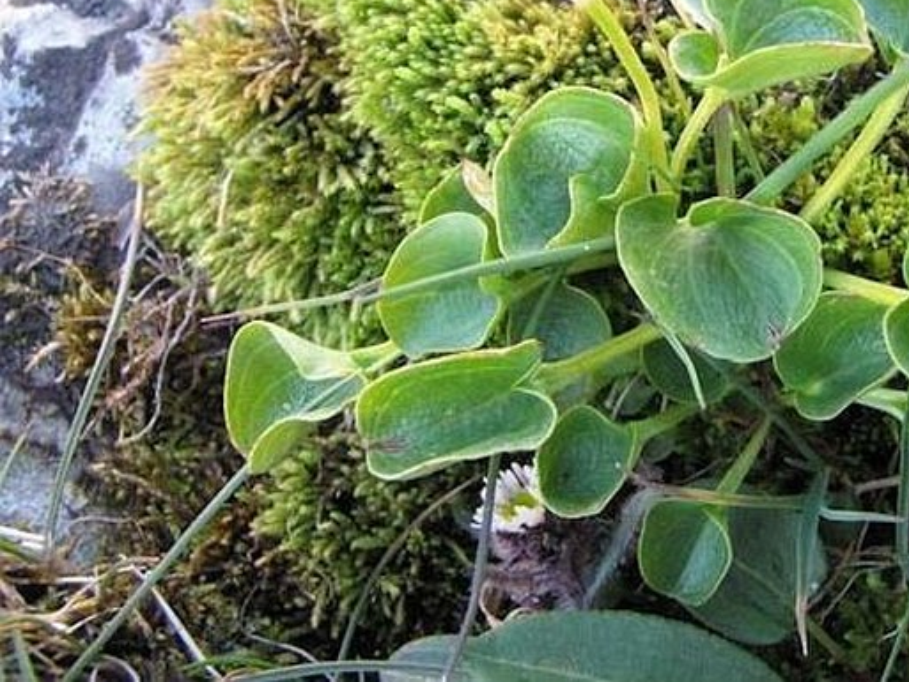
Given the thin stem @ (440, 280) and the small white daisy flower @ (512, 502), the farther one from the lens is the small white daisy flower.
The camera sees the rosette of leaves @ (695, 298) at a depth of 0.257 metres.
